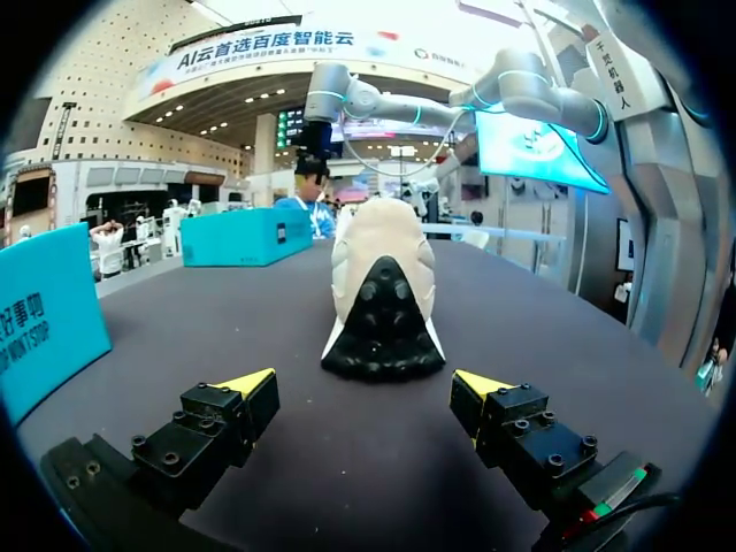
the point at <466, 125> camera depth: 66.9 cm.
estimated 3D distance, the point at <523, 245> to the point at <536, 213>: 60.8 cm.
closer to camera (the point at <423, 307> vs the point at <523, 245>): The point at <423, 307>.
